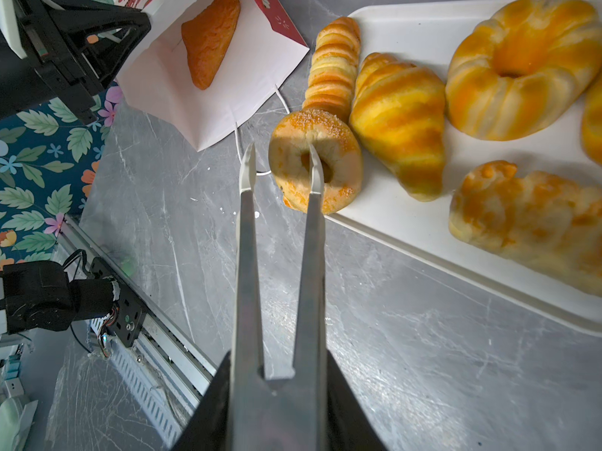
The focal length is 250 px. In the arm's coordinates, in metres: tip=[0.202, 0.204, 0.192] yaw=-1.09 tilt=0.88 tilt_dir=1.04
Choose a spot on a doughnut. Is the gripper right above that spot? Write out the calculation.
Doughnut: at (340, 147)
Where the gripper would land: (375, 314)
Gap right in the picture ≈ -0.003 m
Gap up in the picture ≈ 0.136 m
Picture right, in the arm's axes = (cos(yaw), sin(yaw)) = (cos(-1.09), sin(-1.09)) = (0.462, -0.887)
Picture up, in the arm's axes = (-sin(yaw), cos(yaw)) = (0.887, 0.462)
Move = gap right × picture right + gap up × picture up = -0.003 × (0.462, -0.887) + 0.136 × (0.887, 0.462) = (0.119, 0.065) m
Target = tip + move = (0.202, 0.204) + (0.119, 0.065) = (0.321, 0.269) m
Distance to move = √(0.119² + 0.065²) = 0.136 m
Lined up (within 0.02 m)? 0.136 ≥ 0.02, so no
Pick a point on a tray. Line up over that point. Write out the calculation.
Tray: at (391, 222)
Where the gripper would land: (375, 314)
Gap right in the picture ≈ 0.023 m
Gap up in the picture ≈ 0.081 m
Picture right, in the arm's axes = (cos(yaw), sin(yaw)) = (cos(-1.09), sin(-1.09)) = (0.462, -0.887)
Picture up, in the arm's axes = (-sin(yaw), cos(yaw)) = (0.887, 0.462)
Move = gap right × picture right + gap up × picture up = 0.023 × (0.462, -0.887) + 0.081 × (0.887, 0.462) = (0.082, 0.017) m
Target = tip + move = (0.202, 0.204) + (0.082, 0.017) = (0.284, 0.221) m
Distance to move = √(0.082² + 0.017²) = 0.084 m
Lined up already (within 0.02 m)? 0.084 ≥ 0.02, so no
